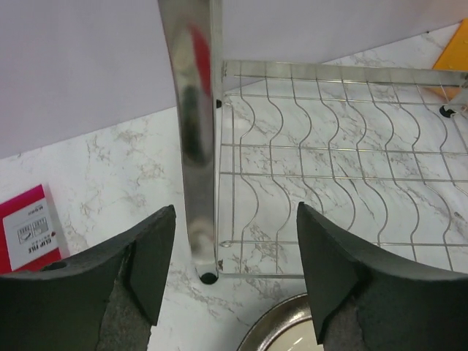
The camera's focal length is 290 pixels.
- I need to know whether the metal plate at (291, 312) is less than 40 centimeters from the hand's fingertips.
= Yes.
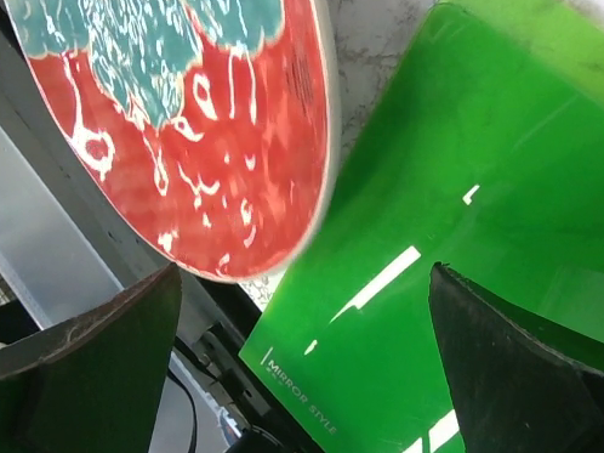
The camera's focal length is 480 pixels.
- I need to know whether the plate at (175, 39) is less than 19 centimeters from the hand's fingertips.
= Yes.
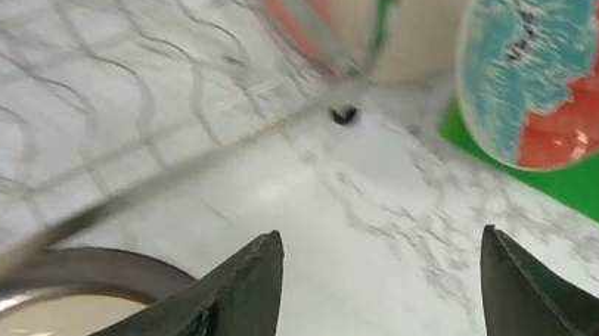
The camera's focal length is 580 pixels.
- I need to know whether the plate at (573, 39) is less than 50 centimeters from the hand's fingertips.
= Yes.
